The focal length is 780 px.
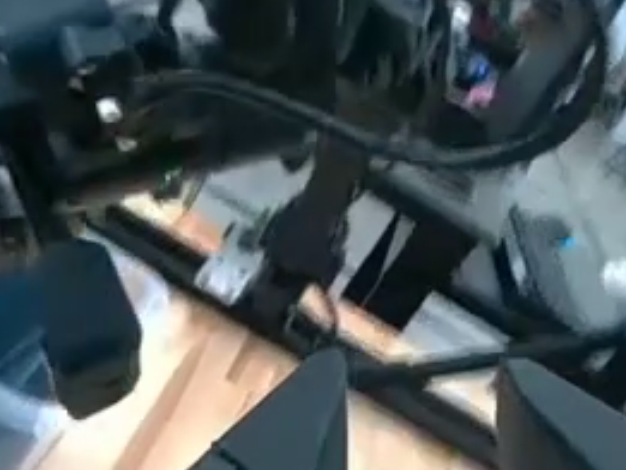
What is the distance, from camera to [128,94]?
8.79 inches

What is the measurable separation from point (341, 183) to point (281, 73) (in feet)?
1.48

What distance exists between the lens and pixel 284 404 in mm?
88

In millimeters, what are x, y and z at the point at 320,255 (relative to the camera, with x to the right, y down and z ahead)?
(8, 20, 732)

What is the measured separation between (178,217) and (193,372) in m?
0.20

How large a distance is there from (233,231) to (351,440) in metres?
0.25

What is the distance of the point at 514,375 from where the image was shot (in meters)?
0.10

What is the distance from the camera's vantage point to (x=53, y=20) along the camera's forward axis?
0.21m

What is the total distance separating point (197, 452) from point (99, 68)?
410 mm

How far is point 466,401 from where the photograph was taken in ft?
2.48

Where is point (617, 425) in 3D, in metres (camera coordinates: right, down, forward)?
(0.033, 0.020, 0.081)

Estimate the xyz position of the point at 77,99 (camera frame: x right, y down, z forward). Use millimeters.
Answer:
(-64, -37, 218)

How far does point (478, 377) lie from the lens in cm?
79.5

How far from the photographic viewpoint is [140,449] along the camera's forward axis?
1.794ft

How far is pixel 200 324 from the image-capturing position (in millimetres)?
676

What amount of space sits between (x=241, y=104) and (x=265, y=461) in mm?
182

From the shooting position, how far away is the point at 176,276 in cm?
71.0

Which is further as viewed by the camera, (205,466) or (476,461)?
(476,461)
